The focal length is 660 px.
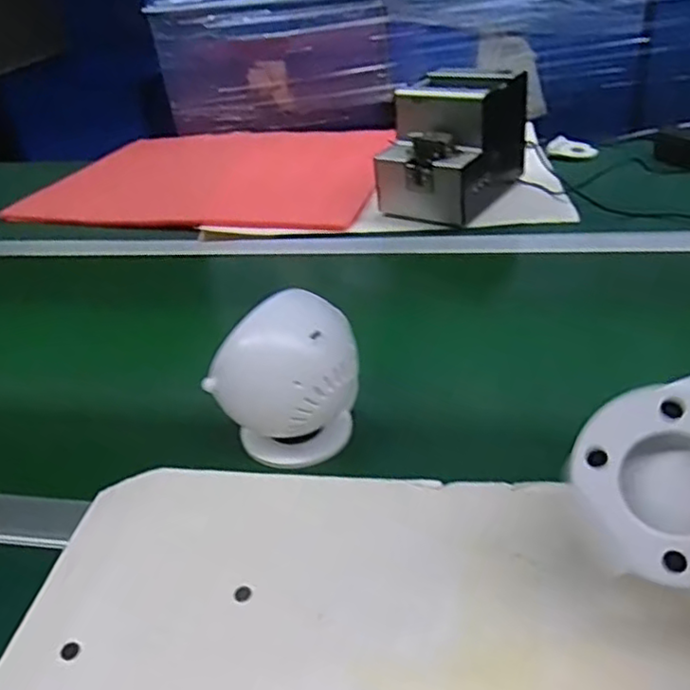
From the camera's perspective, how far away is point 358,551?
0.428m

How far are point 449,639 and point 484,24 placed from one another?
99.6 cm

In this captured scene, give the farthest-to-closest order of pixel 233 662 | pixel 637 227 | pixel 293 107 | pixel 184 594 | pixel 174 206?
1. pixel 293 107
2. pixel 174 206
3. pixel 637 227
4. pixel 184 594
5. pixel 233 662

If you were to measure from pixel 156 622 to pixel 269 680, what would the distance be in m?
0.082

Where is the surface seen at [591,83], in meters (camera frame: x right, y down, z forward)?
(0.407, -0.430, 1.090)

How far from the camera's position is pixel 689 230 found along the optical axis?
78.0cm

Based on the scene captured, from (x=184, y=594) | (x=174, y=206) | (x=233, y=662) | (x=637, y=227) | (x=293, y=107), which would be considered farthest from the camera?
(x=293, y=107)

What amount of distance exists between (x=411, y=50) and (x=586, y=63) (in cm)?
28.4

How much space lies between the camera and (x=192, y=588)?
0.414m

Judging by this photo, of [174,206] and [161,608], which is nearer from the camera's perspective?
[161,608]

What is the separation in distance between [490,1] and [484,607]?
38.71 inches

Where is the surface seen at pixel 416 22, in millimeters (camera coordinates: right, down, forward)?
(118, -531, 1089)

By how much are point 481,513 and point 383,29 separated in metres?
0.915

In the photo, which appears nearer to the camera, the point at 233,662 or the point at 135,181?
the point at 233,662

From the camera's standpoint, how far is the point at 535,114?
3.640 ft

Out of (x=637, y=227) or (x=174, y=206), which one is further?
(x=174, y=206)

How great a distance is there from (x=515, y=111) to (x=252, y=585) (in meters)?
0.694

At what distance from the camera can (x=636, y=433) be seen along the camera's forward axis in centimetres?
30.6

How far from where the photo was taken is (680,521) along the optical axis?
0.966 ft

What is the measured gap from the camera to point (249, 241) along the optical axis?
0.862 meters

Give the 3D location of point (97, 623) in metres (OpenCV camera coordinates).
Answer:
(-0.149, 0.167, 0.398)

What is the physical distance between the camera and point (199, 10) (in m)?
1.126

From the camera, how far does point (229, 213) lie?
1049 millimetres
